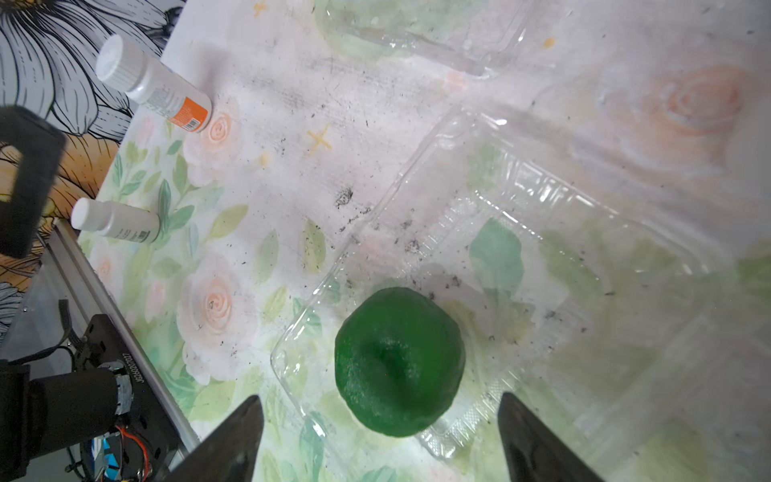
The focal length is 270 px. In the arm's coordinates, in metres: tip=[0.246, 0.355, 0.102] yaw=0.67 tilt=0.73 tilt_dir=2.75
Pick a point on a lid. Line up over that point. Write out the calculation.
Lid: pixel (119, 69)
Going straight down, the gripper lands at: (409, 379)
Offset right in the picture ≈ -0.241 m
Offset up in the picture ≈ 0.210 m
Picture right, in the arm's axes = (cos(yaw), sin(yaw)) = (cos(0.67), sin(0.67)) = (0.784, 0.621)
Picture up, in the arm's axes = (-sin(yaw), cos(yaw)) = (-0.621, 0.784)
Move = offset right × picture right + offset up × picture up = -0.241 × (0.784, 0.621) + 0.210 × (-0.621, 0.784) = (-0.319, 0.015) m
New position = tip + move = (0.246, 0.355) + (-0.319, 0.015) = (-0.073, 0.370) m
Length of the move = √((-0.319)² + 0.015²) = 0.319 m
Already lined up (within 0.02 m)? 0.319 ≥ 0.02, so no
